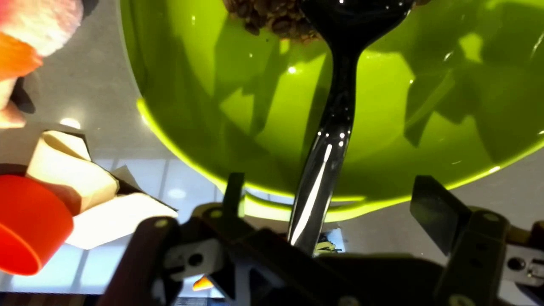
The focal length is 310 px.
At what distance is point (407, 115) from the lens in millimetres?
197

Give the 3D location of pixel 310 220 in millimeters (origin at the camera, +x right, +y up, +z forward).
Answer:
(19, -33, 153)

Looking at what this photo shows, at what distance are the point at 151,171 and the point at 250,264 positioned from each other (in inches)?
9.25

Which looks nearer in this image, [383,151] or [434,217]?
[434,217]

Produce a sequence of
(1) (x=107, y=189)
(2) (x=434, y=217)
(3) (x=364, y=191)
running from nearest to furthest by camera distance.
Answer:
(2) (x=434, y=217)
(3) (x=364, y=191)
(1) (x=107, y=189)

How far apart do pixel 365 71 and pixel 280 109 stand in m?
0.060

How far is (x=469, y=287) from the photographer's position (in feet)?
0.241

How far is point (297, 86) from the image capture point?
20.4cm

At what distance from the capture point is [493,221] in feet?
0.369

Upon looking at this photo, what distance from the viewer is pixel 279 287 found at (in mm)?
80

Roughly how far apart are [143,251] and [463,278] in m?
0.087

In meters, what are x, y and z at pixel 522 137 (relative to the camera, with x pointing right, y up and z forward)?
(0.121, 0.008, 0.151)

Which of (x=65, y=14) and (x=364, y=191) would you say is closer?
(x=65, y=14)

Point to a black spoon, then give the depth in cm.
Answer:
[343, 85], 14.4 cm

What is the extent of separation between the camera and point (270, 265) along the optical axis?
8.3 centimetres

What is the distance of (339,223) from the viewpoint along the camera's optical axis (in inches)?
16.02

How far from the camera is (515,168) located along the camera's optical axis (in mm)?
329

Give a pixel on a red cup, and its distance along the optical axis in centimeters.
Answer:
(29,220), 25.8 centimeters

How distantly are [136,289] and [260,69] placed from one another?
149mm
